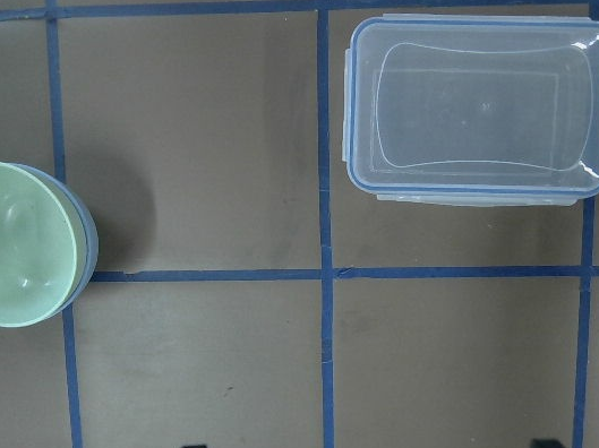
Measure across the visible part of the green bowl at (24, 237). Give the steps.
True size ~ 13.0 cm
Edges: (24, 171), (24, 325)
Apparent size = 325 - 171 = 154 px
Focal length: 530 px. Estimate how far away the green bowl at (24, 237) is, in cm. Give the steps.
Depth = focal length * true size / apparent size = 530 * 13.0 / 154 = 44.7 cm
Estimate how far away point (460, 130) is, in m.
0.40
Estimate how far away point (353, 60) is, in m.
0.39
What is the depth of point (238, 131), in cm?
47.7
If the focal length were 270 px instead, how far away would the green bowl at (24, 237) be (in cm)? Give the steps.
Depth = focal length * true size / apparent size = 270 * 13.0 / 154 = 22.8 cm
